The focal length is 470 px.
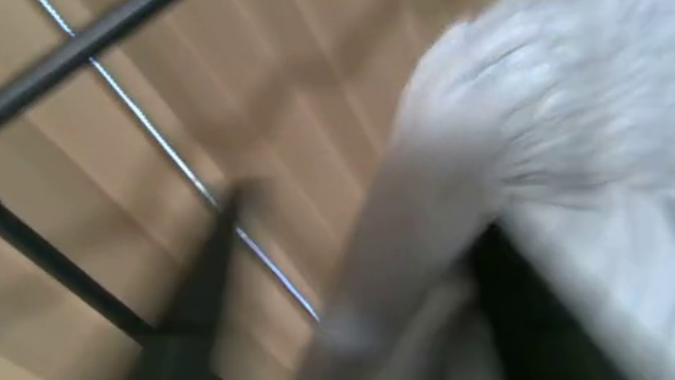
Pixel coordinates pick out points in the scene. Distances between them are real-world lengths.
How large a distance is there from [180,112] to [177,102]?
0.045 ft

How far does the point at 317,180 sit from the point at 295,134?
0.316 feet

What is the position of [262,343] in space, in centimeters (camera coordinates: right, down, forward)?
(-15.3, 31.1, 93.1)

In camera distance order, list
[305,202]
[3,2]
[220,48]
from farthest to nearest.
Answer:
[305,202], [220,48], [3,2]

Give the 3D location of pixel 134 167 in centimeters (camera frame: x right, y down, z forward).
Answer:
(-28.5, -3.2, 64.1)

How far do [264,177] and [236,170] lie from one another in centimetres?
5.3

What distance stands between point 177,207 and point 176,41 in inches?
9.32

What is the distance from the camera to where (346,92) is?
2.511 ft

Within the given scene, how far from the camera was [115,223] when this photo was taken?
68.7cm

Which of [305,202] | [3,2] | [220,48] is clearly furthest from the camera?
[305,202]

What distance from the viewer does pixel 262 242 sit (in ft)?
2.509

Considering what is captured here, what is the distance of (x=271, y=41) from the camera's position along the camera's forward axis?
64.8cm

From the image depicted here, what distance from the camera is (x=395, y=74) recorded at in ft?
2.518

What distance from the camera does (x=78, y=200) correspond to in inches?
25.36

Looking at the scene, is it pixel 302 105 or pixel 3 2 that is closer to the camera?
pixel 3 2

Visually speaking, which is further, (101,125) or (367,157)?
(367,157)

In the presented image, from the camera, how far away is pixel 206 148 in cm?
66.3

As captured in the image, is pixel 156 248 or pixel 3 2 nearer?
pixel 3 2

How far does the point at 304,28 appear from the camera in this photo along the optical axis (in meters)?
0.692

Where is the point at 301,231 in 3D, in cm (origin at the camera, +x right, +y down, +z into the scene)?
(-6.5, 7.3, 82.5)

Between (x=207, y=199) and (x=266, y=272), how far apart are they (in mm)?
179

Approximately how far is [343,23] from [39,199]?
0.494 metres

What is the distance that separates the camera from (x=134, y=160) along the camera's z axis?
63.3cm
